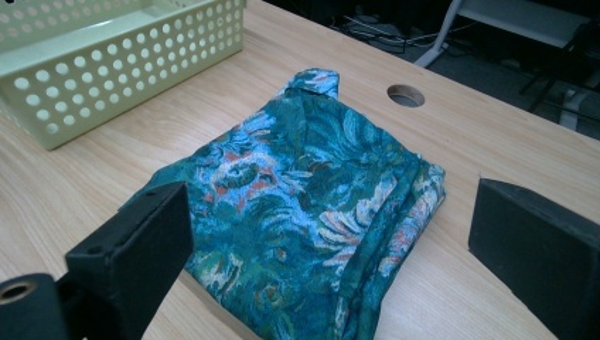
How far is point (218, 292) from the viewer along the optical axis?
0.201 meters

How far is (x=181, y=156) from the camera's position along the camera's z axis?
29.4 centimetres

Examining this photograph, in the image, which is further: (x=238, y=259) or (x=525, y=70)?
(x=525, y=70)

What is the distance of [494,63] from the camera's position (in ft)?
6.092

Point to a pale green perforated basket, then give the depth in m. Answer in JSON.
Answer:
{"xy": [106, 48], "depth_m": 0.271}

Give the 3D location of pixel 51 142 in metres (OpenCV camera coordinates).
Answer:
(-0.224, -0.025, 0.276)

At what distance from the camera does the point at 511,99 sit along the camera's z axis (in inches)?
63.48

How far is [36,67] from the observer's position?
235 mm

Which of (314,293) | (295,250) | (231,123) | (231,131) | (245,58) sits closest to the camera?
(314,293)

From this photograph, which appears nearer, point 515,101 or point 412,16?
point 515,101

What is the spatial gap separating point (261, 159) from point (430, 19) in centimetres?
208.8

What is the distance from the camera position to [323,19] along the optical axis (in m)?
1.791

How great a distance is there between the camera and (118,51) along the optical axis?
0.282 meters

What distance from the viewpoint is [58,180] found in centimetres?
26.2

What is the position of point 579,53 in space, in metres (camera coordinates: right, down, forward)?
(1.130, -0.471, 1.236)

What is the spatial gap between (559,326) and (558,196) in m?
0.323

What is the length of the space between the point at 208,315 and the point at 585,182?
39.6 cm

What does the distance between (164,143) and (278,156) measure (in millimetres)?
117
